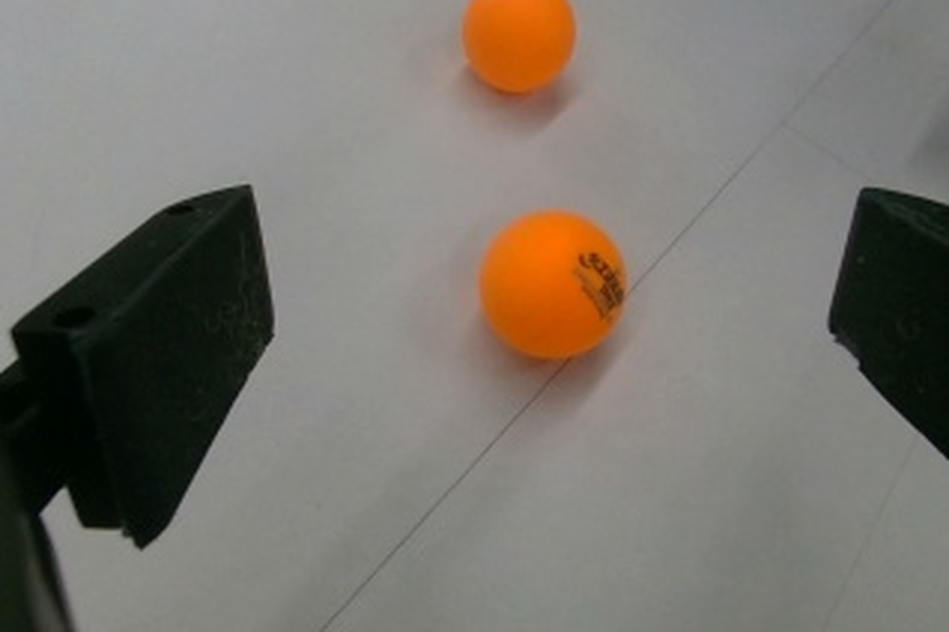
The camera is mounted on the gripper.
- object width the orange ball near (550, 278): 3.7 cm
